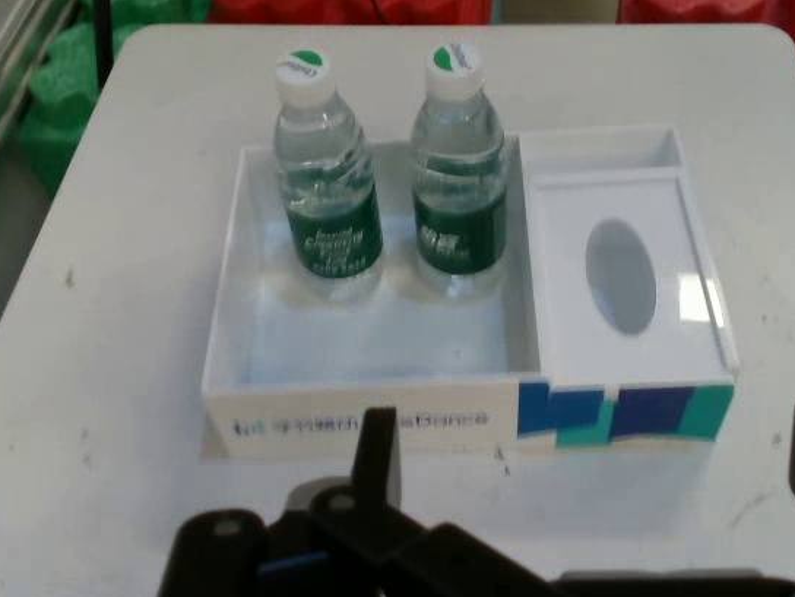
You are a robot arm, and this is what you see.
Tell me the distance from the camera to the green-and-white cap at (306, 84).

About 48.4 cm

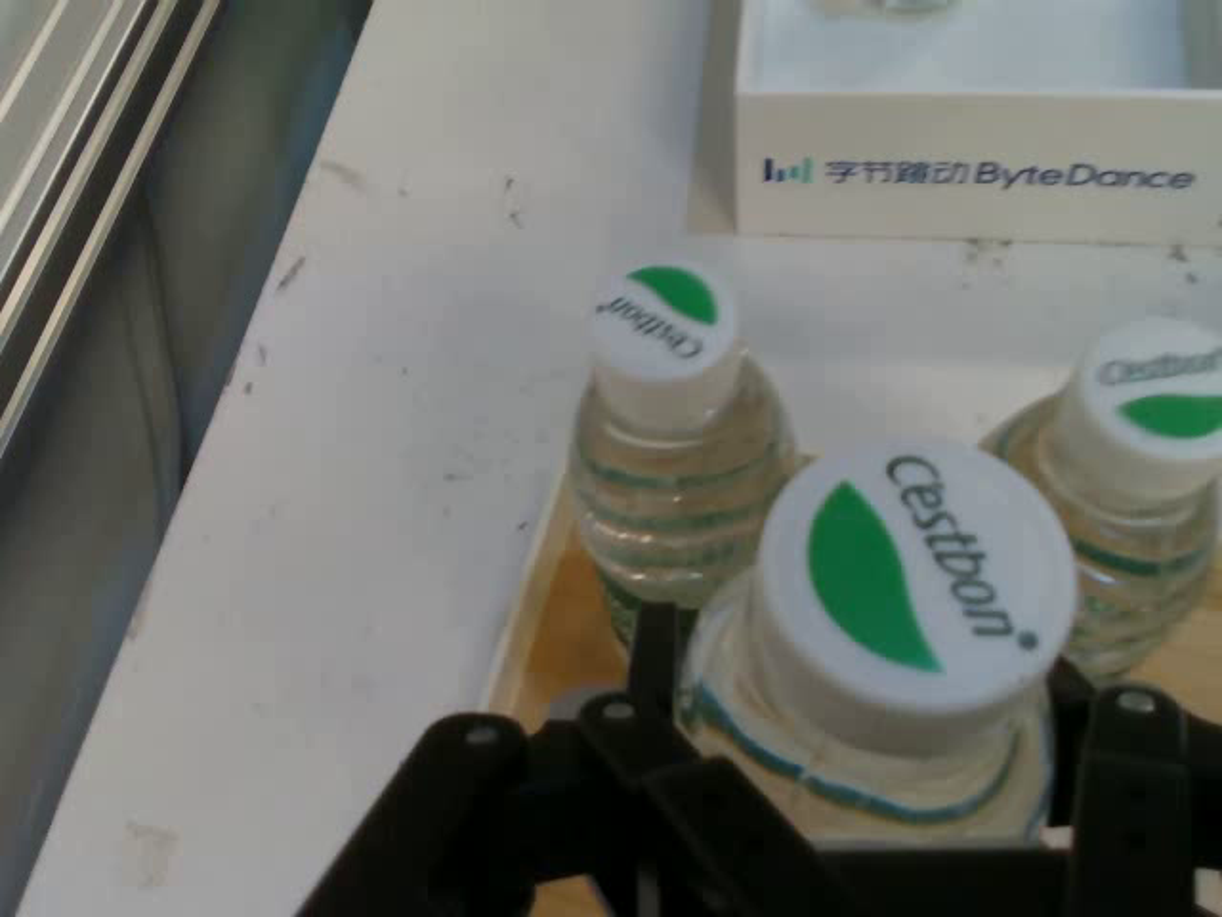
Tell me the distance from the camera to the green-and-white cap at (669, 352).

About 22.8 cm

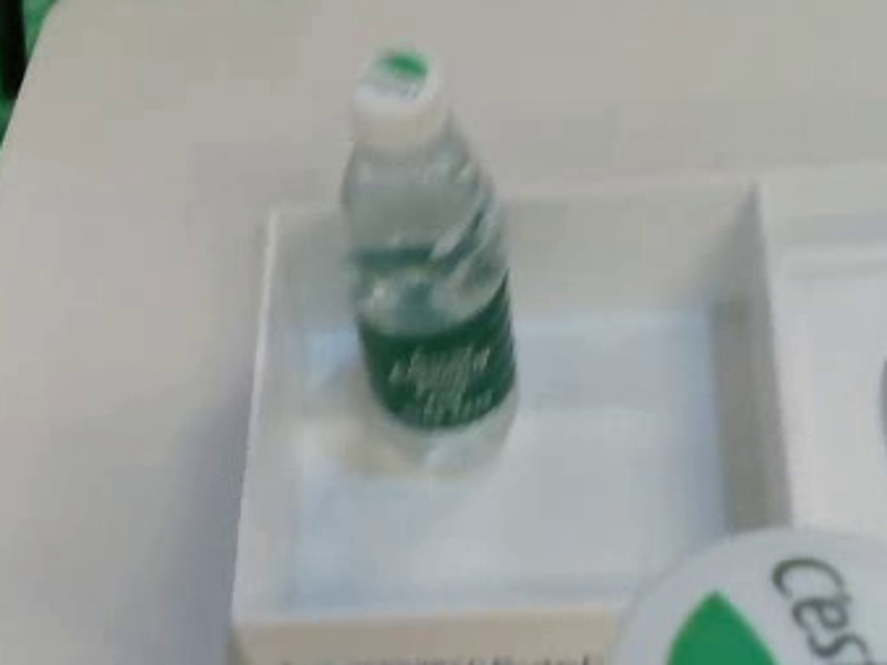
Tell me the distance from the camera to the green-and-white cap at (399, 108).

About 50.5 cm

